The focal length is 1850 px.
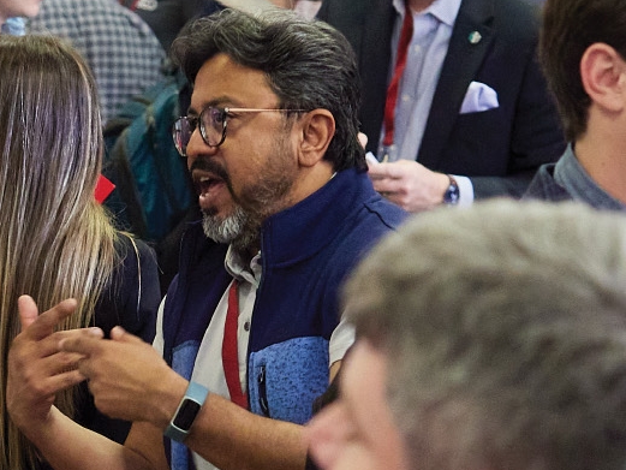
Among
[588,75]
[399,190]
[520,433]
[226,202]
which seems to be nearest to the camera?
[520,433]

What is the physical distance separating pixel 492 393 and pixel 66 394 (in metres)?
1.63

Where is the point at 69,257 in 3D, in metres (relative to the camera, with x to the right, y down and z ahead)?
(-0.34, 0.03, 2.61)

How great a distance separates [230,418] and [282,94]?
0.48m

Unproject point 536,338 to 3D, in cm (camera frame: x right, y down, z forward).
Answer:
(12, 6, 105)

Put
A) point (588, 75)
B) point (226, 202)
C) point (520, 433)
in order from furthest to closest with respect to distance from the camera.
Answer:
point (226, 202), point (588, 75), point (520, 433)

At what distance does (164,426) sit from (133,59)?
321cm

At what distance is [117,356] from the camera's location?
2.23 m

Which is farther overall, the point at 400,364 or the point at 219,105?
the point at 219,105

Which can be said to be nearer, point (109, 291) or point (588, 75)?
point (588, 75)

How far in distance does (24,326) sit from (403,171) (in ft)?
3.46

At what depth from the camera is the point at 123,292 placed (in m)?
2.68

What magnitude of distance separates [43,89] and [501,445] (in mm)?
1738

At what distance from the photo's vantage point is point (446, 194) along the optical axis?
3.40m

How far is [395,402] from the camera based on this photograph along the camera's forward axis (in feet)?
3.53

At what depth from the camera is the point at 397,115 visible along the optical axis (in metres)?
4.24

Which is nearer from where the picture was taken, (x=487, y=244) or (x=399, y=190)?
(x=487, y=244)

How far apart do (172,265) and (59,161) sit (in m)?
1.40

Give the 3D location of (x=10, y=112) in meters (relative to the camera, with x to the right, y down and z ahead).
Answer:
(-0.43, -0.18, 2.64)

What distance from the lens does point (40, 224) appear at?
262 cm

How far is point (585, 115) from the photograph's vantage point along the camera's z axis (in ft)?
6.81

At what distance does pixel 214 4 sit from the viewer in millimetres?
5106

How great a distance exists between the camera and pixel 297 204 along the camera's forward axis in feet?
7.61
